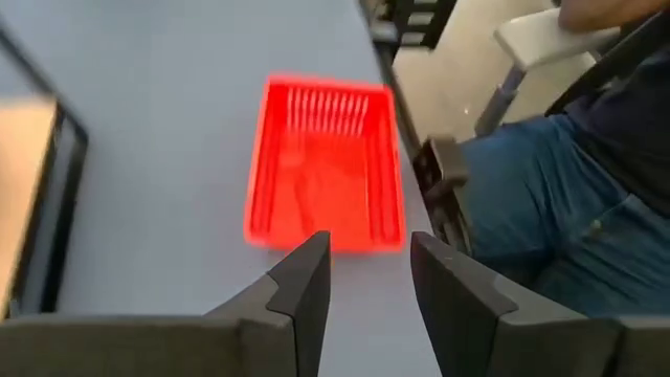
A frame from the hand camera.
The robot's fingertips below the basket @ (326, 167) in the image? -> yes
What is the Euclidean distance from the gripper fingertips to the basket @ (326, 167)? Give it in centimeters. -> 21.7
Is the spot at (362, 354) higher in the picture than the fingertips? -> no
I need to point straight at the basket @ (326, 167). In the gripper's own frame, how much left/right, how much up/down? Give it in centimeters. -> 2.2 to the left; 3.2 down
